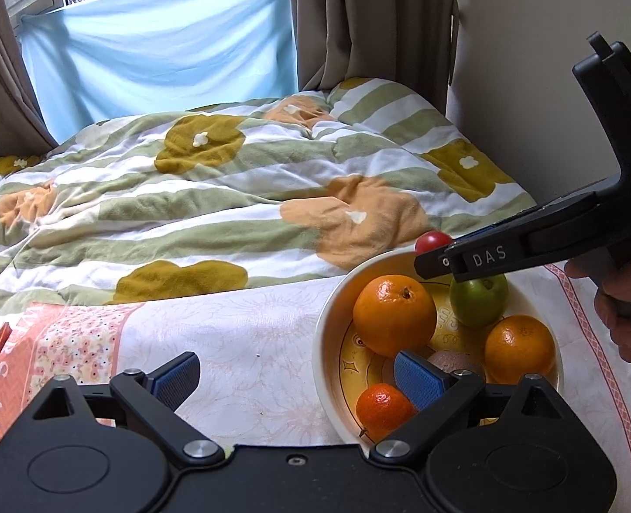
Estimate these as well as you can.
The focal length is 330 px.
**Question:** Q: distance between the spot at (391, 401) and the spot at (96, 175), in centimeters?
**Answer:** 92.5 cm

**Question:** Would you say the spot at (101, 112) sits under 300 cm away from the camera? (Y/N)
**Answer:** Y

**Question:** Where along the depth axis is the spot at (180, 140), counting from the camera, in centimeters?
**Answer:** Maybe 79.5 cm.

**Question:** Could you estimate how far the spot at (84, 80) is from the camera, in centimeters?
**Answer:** 97.5 cm or so.

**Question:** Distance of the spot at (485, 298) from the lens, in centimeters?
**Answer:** I'd estimate 22.2 cm.

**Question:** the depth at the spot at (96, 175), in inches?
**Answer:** Looks like 29.3 in.

